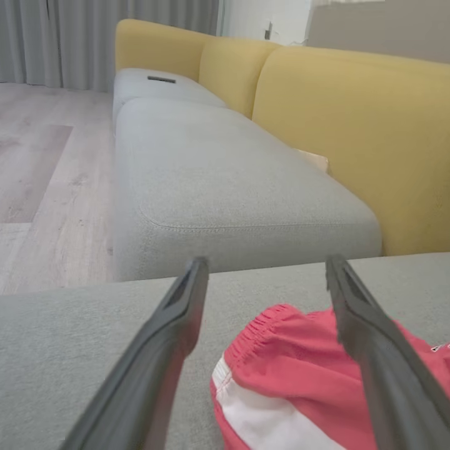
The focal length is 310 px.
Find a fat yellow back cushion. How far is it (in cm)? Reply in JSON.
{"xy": [430, 130], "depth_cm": 64.4}
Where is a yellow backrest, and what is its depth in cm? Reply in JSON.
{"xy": [232, 57], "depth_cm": 168.7}
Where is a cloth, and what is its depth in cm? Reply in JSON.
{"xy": [285, 385], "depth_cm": 17.4}
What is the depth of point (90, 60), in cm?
282.6
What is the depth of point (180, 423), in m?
0.200
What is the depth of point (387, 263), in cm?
47.5
